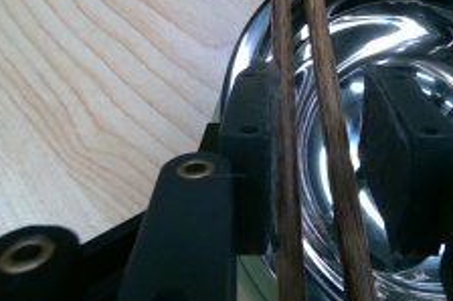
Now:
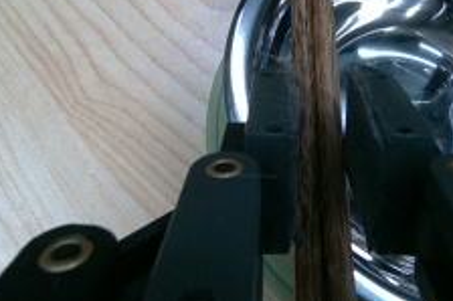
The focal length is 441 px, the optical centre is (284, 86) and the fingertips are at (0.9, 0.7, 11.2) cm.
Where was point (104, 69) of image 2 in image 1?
[100, 117]
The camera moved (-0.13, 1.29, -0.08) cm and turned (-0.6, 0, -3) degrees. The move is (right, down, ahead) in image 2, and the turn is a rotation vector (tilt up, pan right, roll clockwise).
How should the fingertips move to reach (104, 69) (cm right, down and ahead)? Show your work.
Match in image 1: (100, 117)
Lens distortion: small
With the camera's turn undone = (100, 117) rotated by (0.6, 0, 3) degrees = (99, 103)
Disparity in y = 103 - 69 = 34 px
Pixels from centre = 103 - 86 = 17 px
Depth = (focal length × move down - pixels from centre × move ahead) / disparity = (441 × 1.29 - 17 × (-0.08)) / 34 = (568.89 - (-1.36)) / 34 = 570.25 / 34 = 16.8 cm
Right of the camera = (x - centre x) × depth / focal length = (104 - 284) × 16.8 / 441 = -6.9 cm
Down from the camera = (y - centre y) × depth / focal length = (69 - 86) × 16.8 / 441 = -0.6 cm
Offset = (right, down, depth) - fingertips = (-6.9, -0.6, 16.8) - (0.9, 0.7, 11.2) = (-7.8, -1.3, 5.6) cm
Is that point where the fingertips would close? no
